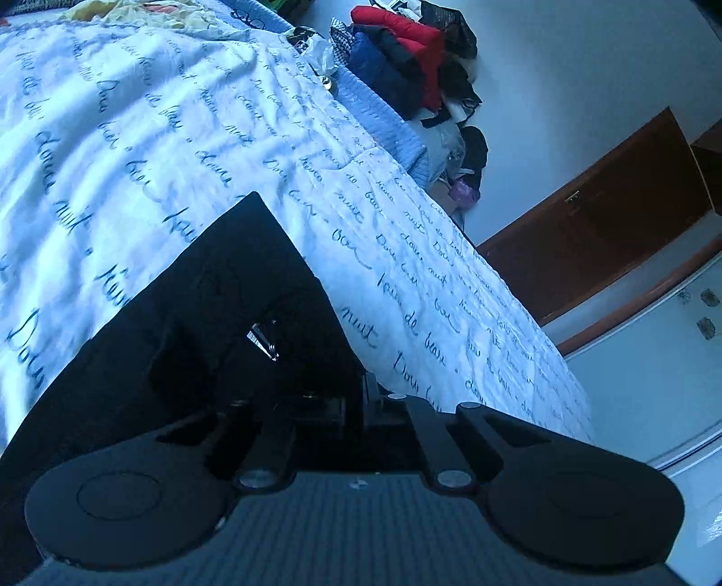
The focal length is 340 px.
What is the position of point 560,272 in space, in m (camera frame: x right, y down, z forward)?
(1.485, -0.232, 2.122)

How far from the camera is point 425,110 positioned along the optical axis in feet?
5.256

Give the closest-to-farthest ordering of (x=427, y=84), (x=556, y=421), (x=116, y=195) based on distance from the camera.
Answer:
1. (x=116, y=195)
2. (x=556, y=421)
3. (x=427, y=84)

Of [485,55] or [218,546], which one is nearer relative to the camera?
[218,546]

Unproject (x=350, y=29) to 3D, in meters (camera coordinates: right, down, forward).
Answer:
(-0.027, -1.455, 1.339)

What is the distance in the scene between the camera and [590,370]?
47.52 inches

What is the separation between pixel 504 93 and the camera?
1.653 m

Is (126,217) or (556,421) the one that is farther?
(556,421)

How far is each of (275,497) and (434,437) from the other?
40 millimetres

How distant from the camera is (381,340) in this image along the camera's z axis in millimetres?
299

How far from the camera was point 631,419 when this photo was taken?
33.89 inches

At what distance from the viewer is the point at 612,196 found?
1.691 m

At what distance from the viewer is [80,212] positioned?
159mm

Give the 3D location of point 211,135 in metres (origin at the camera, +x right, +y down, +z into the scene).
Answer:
(-0.142, -0.167, 0.280)

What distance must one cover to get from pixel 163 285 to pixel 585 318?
106.71 inches

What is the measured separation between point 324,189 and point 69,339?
0.304 metres

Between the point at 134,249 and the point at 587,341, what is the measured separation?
67.50 inches

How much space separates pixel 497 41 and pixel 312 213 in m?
2.113

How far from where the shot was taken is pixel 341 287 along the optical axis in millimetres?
299

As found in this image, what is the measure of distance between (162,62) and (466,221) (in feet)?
7.378

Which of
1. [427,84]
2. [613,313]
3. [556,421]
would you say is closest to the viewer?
[556,421]

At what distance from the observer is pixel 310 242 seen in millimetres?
301

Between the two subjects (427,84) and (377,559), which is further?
(427,84)
